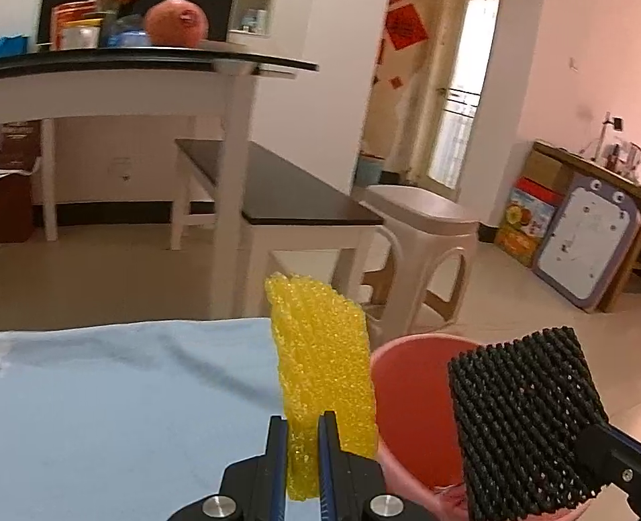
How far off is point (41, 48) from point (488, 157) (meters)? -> Roughly 2.546 meters in a straight line.
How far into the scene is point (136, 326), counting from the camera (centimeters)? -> About 34.3 centimeters from the camera.
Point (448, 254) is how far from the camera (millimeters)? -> It's about 1066 millimeters away.
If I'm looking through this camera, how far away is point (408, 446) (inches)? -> Somewhere near 16.2 inches.
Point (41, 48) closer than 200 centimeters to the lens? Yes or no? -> Yes
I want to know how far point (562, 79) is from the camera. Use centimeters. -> The depth is 225.6 centimeters.
